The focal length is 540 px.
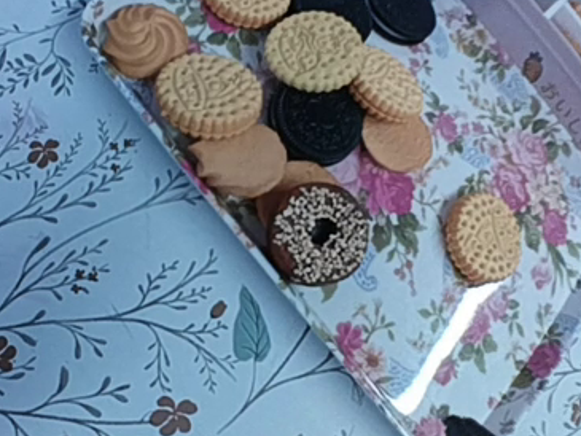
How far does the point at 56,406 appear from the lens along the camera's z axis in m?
0.195

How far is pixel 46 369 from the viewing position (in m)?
0.198

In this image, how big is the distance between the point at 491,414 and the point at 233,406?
0.450 ft

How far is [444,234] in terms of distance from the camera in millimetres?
277

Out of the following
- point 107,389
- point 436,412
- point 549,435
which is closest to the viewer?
point 107,389

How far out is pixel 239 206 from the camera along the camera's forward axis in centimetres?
24.1

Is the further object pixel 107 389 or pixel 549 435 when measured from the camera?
pixel 549 435

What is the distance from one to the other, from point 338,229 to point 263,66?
0.311ft

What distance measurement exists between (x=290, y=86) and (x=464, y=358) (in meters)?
0.161

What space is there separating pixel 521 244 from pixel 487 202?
0.031m

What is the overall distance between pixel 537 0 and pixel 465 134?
0.108 metres

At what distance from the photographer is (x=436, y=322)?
263mm

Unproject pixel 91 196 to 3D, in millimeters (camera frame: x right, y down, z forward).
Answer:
(-85, -9, 222)

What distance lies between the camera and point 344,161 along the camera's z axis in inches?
10.42

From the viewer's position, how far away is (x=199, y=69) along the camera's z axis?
236 mm

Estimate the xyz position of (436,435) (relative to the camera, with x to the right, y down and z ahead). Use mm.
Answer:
(74, 106, 248)

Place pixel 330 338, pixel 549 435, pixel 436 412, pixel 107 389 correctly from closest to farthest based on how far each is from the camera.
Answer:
pixel 107 389, pixel 330 338, pixel 436 412, pixel 549 435

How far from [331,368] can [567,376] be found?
0.519ft

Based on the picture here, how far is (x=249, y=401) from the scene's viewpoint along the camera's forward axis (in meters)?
0.224

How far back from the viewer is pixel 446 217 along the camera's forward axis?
28.0cm

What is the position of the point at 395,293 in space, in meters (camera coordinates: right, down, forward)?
(0.051, 0.036, 0.258)

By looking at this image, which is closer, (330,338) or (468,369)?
(330,338)

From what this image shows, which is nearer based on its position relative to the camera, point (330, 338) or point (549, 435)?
point (330, 338)
